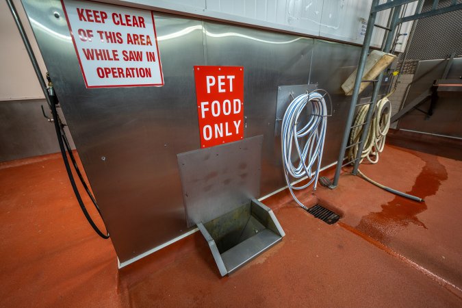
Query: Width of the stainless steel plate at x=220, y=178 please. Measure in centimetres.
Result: 48
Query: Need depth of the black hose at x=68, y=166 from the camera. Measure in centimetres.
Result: 101
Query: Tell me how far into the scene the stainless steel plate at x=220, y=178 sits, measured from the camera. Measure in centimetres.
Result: 143
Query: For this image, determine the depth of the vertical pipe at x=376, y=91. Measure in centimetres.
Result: 183
